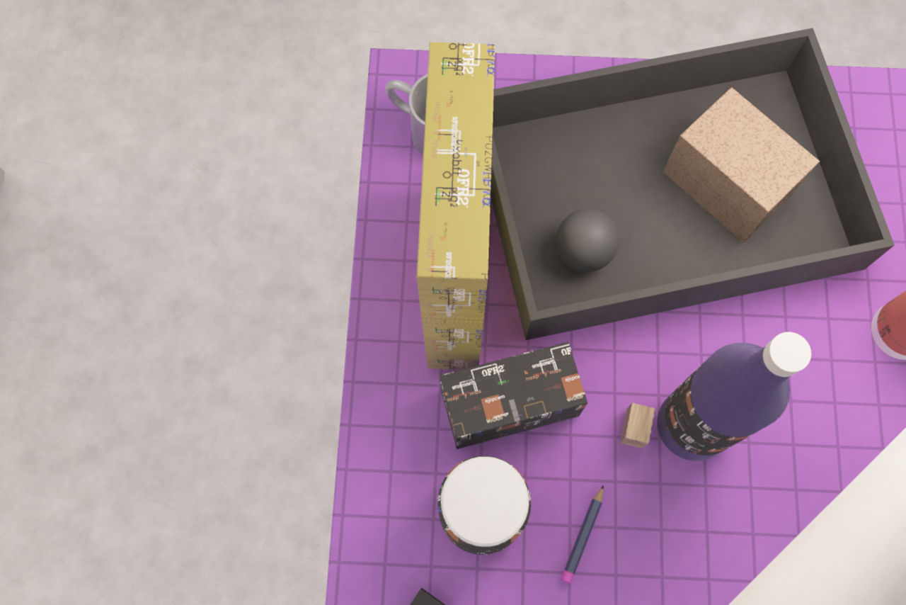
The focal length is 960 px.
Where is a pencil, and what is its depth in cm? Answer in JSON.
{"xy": [582, 537], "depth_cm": 94.9}
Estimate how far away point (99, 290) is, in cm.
201.8
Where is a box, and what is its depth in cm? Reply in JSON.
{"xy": [738, 164], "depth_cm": 98.0}
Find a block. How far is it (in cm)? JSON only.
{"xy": [637, 425], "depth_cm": 95.9}
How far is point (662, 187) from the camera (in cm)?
106.9
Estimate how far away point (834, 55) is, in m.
2.182
